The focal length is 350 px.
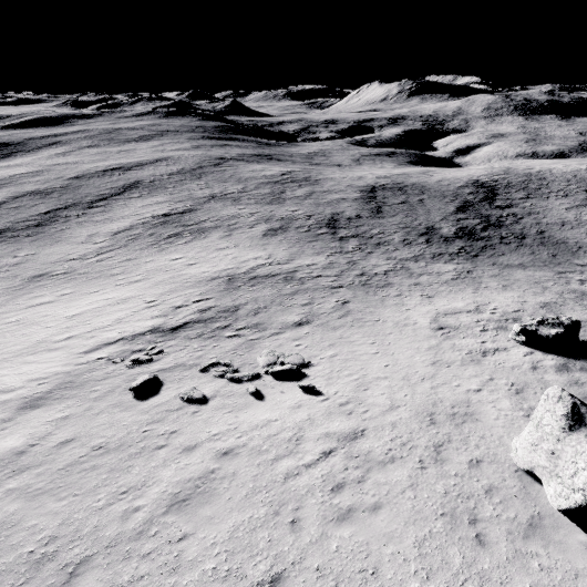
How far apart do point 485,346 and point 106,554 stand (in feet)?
57.0

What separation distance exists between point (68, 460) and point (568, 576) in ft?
41.7

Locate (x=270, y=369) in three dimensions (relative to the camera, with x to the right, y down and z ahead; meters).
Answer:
(-0.95, 3.27, 15.22)

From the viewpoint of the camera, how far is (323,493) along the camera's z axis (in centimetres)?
890

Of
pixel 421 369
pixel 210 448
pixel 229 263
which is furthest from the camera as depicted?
pixel 229 263

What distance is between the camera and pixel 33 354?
1847cm

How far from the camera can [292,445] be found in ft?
34.9

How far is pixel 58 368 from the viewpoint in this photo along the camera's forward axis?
16.7 m

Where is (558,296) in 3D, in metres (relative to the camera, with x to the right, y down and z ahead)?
(20.78, 0.23, 27.05)

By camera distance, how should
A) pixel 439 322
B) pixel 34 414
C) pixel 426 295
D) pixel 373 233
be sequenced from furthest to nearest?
pixel 373 233 > pixel 426 295 > pixel 439 322 > pixel 34 414

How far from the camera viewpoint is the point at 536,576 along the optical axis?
268 inches

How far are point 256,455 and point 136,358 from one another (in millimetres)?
9241

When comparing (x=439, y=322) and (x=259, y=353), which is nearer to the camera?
(x=259, y=353)

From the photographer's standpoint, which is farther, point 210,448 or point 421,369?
point 421,369

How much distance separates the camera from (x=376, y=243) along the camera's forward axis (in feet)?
127

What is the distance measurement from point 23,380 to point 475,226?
45.6 meters

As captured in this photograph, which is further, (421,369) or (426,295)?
(426,295)

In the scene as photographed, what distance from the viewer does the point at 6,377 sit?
1609cm

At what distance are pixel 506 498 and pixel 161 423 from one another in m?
10.4

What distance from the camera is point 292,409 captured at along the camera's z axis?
12.6 meters

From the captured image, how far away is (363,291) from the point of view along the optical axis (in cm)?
2577

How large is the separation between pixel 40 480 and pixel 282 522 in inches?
272

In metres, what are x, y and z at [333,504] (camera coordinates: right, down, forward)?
(1.00, 5.17, 8.57)
